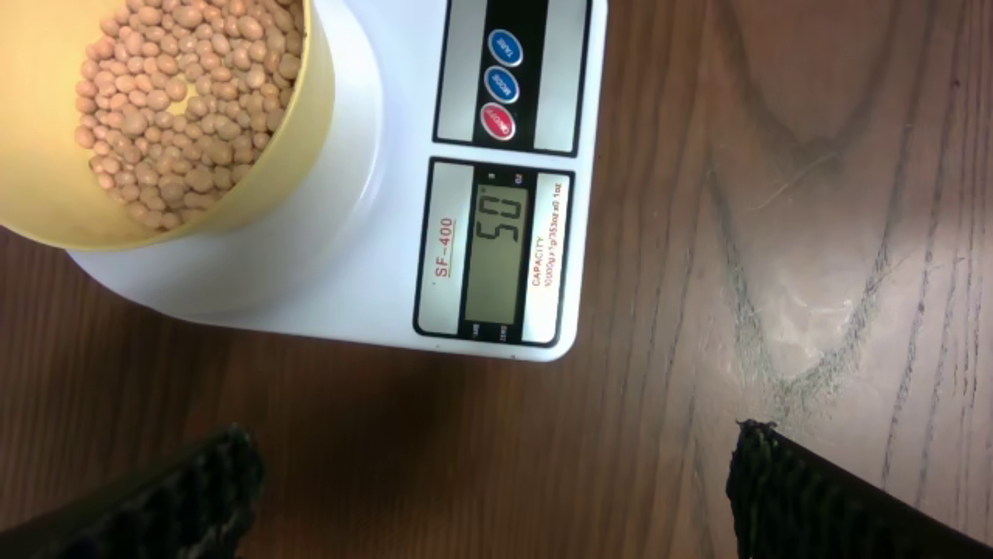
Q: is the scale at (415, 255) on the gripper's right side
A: No
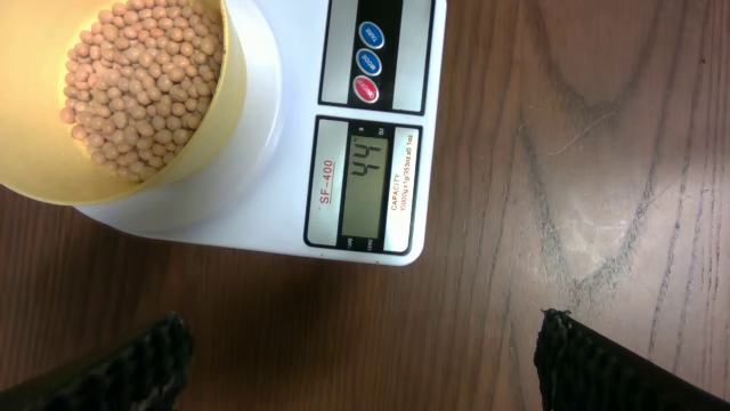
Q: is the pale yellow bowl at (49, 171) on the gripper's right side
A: No
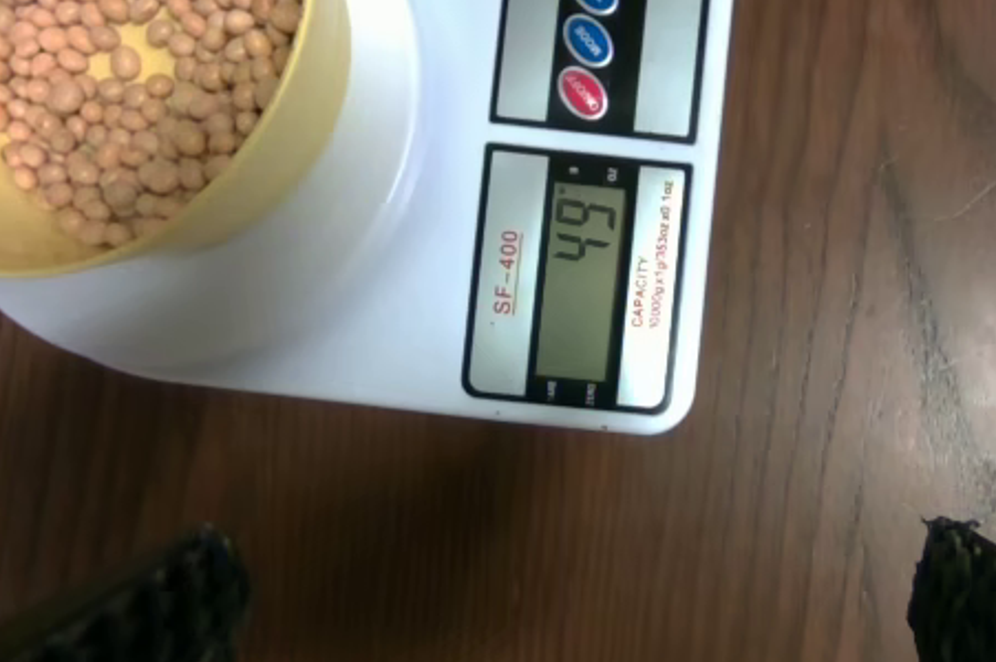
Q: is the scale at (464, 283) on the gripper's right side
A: No
